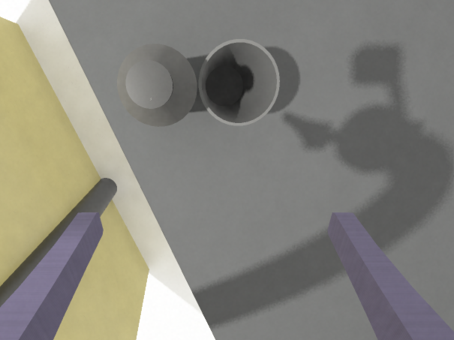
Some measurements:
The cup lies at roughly 0.395 meters from the camera.
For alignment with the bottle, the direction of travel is left.
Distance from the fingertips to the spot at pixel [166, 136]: 0.323 meters.
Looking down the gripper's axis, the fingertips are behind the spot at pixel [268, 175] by 0.302 meters.
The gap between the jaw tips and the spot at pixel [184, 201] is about 0.342 meters.
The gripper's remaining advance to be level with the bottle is 0.109 meters.
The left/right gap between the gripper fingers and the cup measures 0.033 meters right.
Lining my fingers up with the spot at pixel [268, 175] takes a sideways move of 0.083 meters right.
